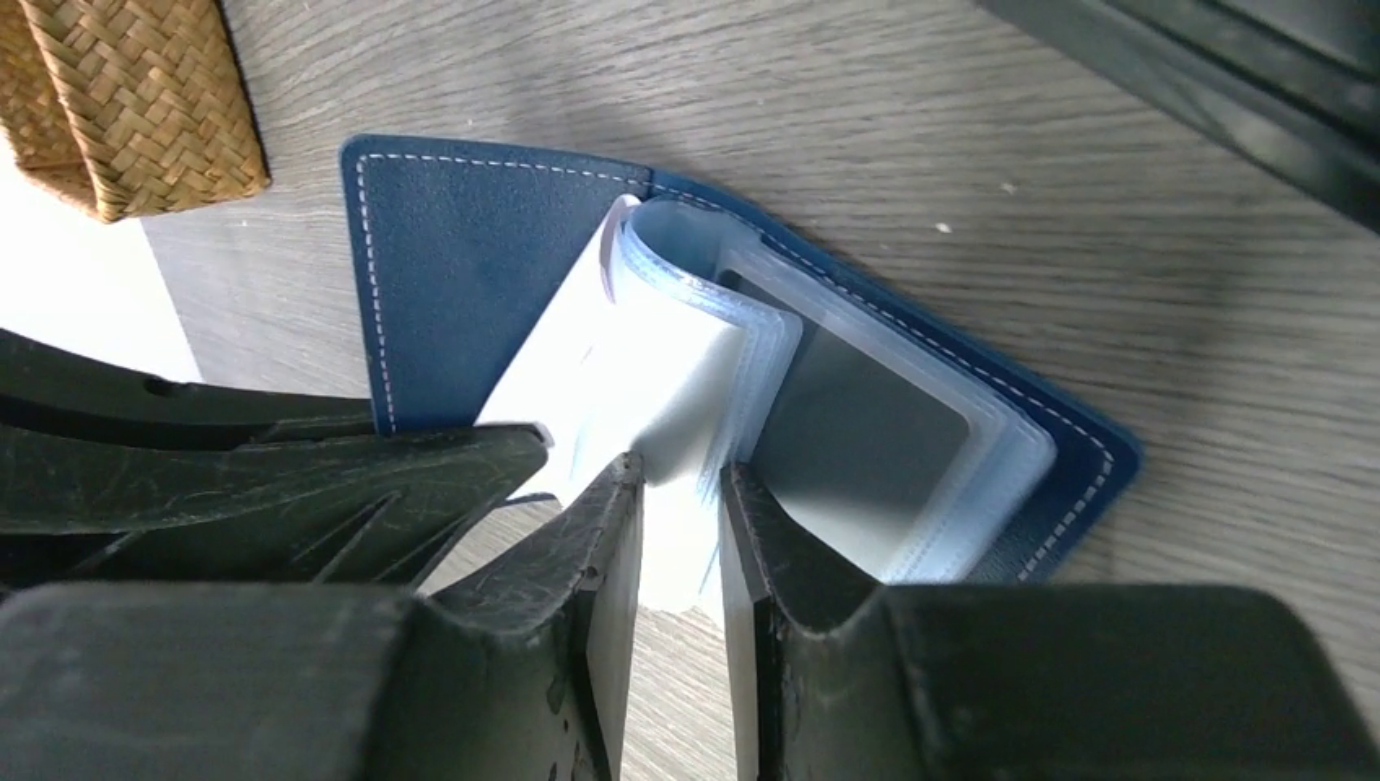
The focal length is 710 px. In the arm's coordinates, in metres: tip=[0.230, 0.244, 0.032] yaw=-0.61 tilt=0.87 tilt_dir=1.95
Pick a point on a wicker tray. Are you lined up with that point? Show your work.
Wicker tray: pixel (147, 98)
Where the gripper would land if lowered straight down: (687, 468)
Error right in the image ≈ -0.263 m
Error up in the image ≈ 0.064 m
Image right, in the arm's axes = (cos(yaw), sin(yaw)) = (cos(-0.61), sin(-0.61)) = (0.820, -0.573)
Image up, in the arm's axes = (-sin(yaw), cos(yaw)) = (0.573, 0.820)
Move = error right * image right + error up * image up = -0.263 * (0.820, -0.573) + 0.064 * (0.573, 0.820) = (-0.179, 0.203) m
Goal = tip + move = (0.230, 0.244) + (-0.179, 0.203) = (0.051, 0.447) m
Distance to move = sqrt((-0.179)^2 + 0.203^2) = 0.271 m
Lined up (within 0.02 m)? 0.271 >= 0.02, so no
